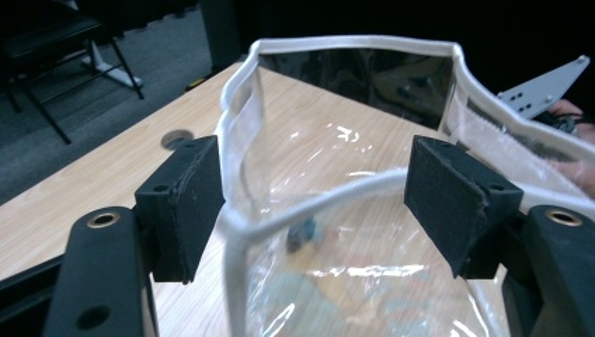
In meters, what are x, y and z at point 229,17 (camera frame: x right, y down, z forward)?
(-0.325, -0.723, 1.450)

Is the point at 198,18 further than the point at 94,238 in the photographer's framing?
Yes

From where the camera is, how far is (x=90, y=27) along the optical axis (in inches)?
54.08

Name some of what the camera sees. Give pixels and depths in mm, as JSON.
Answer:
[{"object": "block", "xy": [302, 233], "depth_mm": 357}]

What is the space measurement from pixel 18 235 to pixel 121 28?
93.41 inches

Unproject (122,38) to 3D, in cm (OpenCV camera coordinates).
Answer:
(-128.4, -95.8, 222.2)

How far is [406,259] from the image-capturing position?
339mm

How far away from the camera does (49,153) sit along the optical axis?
139.1 cm

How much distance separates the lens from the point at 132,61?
6.510 feet

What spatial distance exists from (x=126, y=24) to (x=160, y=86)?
870 millimetres

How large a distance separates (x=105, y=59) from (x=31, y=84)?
43.3cm

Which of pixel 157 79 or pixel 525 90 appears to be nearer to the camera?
pixel 525 90

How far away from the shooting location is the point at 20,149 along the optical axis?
1.410 metres

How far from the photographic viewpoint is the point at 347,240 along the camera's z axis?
1.158 ft

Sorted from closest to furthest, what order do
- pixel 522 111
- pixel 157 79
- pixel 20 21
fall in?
pixel 522 111
pixel 20 21
pixel 157 79

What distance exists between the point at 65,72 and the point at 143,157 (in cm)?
194.2

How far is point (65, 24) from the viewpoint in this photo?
1378 millimetres

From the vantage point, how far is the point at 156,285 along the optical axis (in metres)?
0.313
